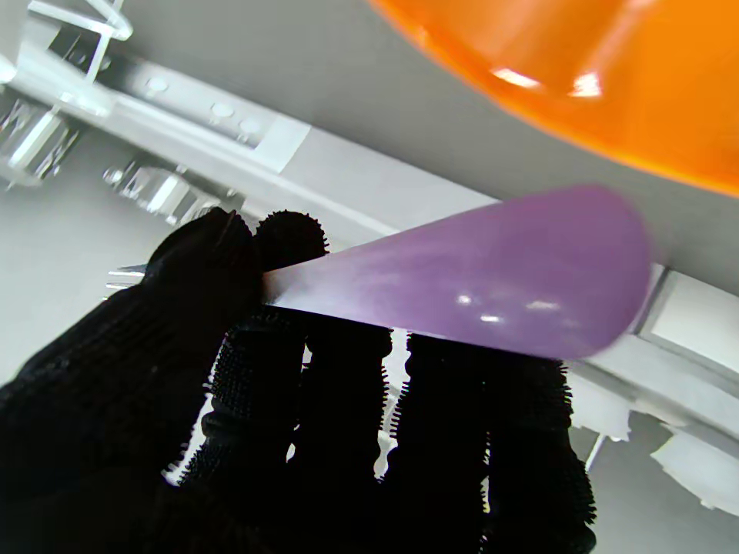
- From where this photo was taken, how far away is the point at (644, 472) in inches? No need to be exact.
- 12 inches
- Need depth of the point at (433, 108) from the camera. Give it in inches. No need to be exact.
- 10 inches
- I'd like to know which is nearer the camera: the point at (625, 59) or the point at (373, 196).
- the point at (625, 59)
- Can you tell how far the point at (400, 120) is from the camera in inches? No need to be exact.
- 12 inches
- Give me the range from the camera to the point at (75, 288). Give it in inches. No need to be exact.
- 15 inches
